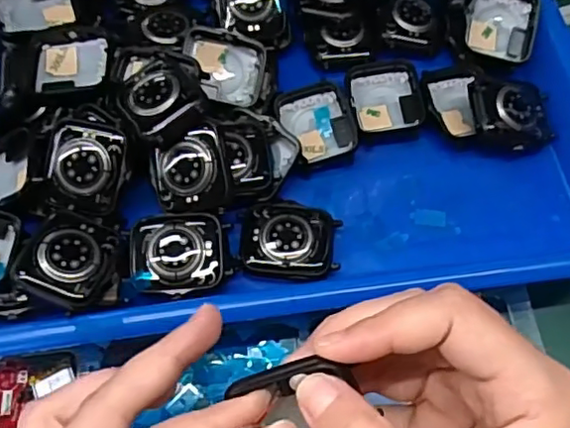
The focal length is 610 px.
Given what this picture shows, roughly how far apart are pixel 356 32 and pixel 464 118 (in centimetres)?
7.4

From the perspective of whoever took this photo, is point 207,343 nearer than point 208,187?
Yes

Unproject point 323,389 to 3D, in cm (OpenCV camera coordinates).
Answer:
(1.2, 5.3, 18.2)

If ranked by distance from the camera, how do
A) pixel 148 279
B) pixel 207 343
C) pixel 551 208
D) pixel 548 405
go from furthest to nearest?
pixel 551 208 > pixel 148 279 > pixel 207 343 > pixel 548 405

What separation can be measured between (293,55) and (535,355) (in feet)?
0.700

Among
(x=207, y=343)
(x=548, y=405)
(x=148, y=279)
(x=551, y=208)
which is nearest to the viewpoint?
(x=548, y=405)

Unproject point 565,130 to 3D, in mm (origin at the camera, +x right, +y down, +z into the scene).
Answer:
(141, -42, 313)

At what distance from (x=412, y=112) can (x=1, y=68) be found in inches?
7.93

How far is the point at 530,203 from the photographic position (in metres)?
0.304

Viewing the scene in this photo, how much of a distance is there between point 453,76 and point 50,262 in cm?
22.2

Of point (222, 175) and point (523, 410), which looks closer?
point (523, 410)

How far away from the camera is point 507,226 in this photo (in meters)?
0.297

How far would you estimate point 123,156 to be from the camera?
27.0 cm

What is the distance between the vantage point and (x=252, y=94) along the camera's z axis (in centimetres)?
31.4

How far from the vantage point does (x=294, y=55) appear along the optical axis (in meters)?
0.336

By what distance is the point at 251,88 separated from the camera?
315 millimetres

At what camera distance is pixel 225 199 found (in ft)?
0.895

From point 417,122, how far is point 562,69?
8.1 centimetres

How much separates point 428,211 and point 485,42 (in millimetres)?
104

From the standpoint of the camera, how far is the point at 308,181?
303 mm

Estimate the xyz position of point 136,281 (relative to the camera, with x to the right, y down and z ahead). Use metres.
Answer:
(-0.064, 0.029, 0.259)

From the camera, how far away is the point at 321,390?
0.182 metres
